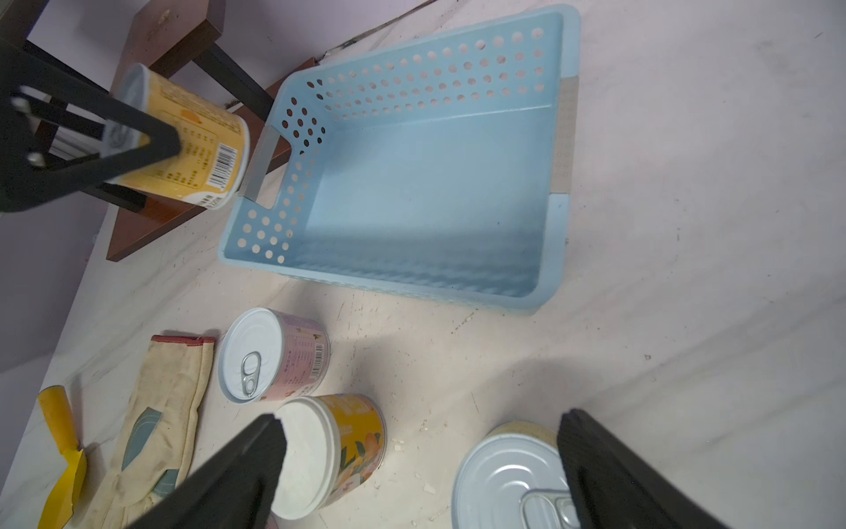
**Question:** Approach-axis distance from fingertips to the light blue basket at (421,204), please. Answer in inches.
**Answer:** 9.4

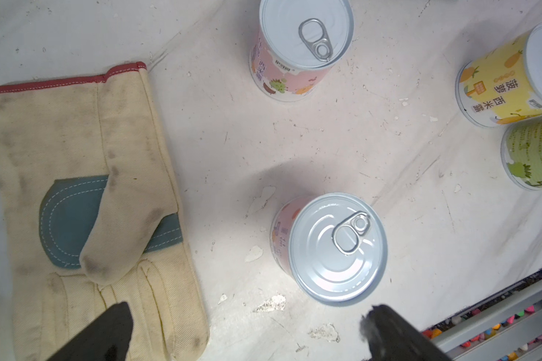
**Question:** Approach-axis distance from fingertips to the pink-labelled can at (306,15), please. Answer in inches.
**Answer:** 6.3

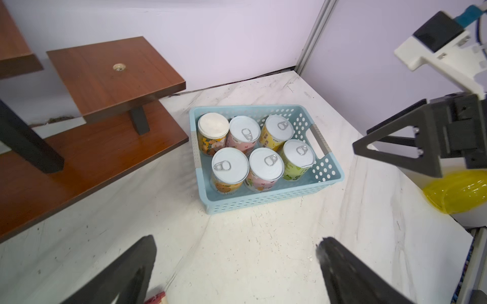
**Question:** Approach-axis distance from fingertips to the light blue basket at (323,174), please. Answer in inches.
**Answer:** 10.5

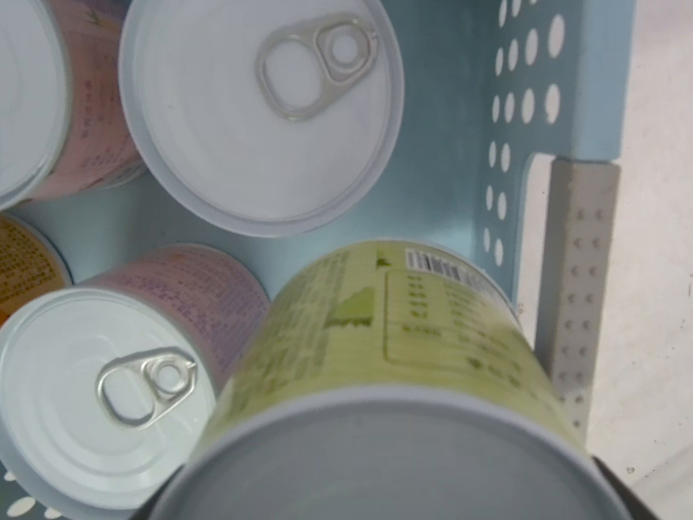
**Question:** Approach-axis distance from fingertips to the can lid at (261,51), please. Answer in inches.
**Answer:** 2.5

